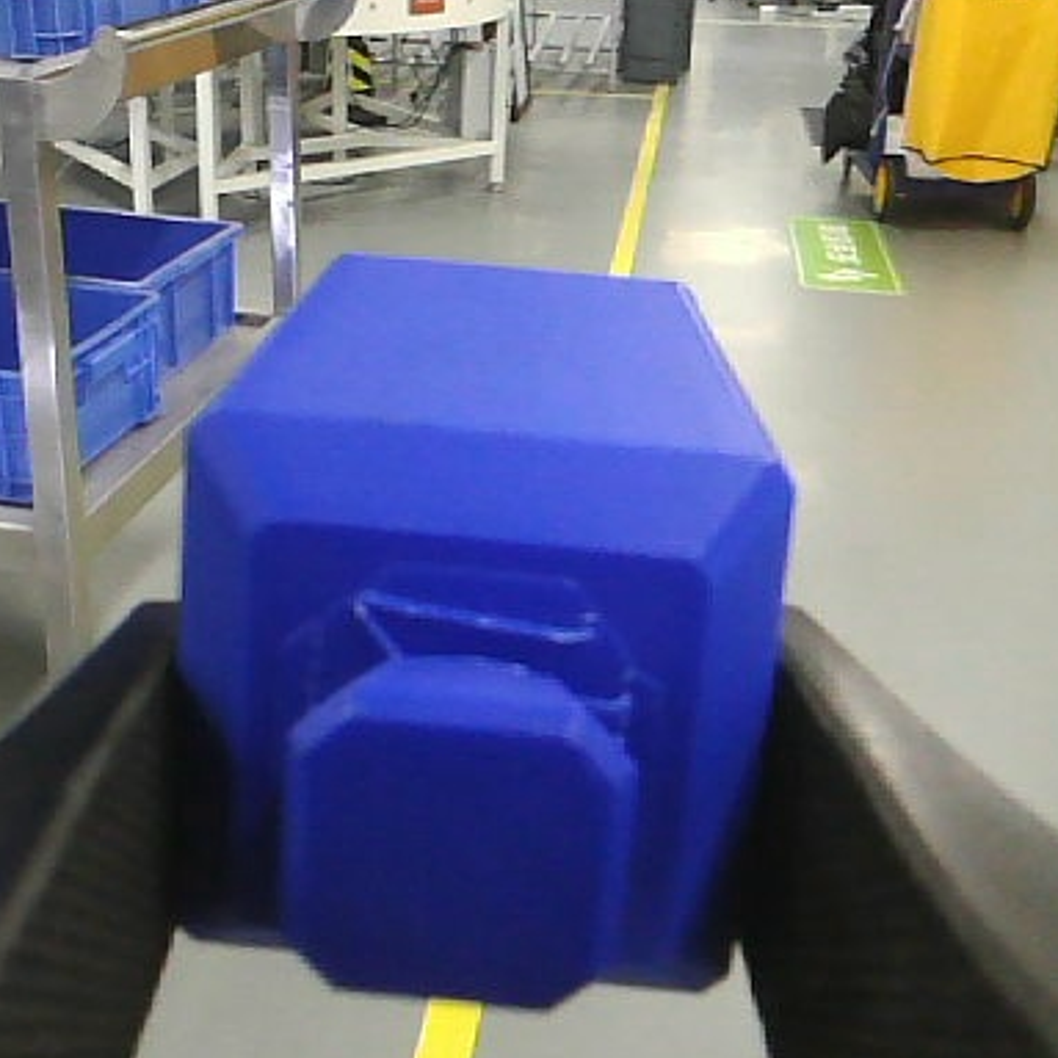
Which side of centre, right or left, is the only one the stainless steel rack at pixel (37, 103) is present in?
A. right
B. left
B

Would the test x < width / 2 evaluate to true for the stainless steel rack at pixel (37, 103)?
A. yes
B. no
A

